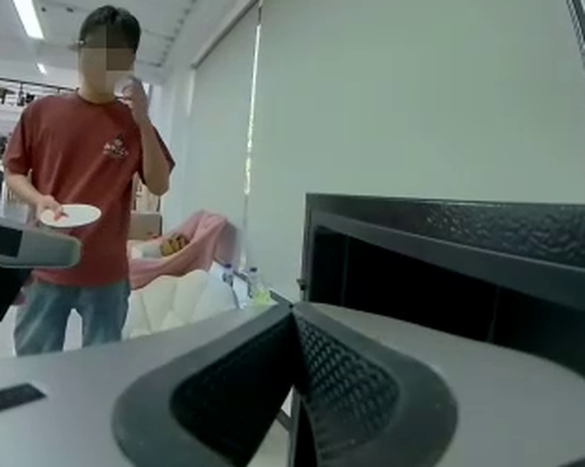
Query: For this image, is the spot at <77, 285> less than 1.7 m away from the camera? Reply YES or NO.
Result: YES
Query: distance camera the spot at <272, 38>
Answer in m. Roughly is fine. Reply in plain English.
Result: Roughly 1.5 m from the viewpoint.
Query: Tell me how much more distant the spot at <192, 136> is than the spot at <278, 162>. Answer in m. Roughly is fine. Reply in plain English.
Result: It's 1.4 m farther away.
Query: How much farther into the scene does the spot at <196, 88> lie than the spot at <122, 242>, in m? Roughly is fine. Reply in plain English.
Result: 2.1 m.
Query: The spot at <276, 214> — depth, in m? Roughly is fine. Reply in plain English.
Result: 1.6 m.
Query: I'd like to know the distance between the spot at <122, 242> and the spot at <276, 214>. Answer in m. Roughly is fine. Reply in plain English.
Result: It's about 0.9 m.
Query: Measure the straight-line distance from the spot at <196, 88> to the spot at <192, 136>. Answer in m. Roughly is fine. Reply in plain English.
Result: About 0.6 m apart.
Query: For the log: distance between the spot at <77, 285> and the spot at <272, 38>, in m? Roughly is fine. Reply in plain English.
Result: 1.7 m
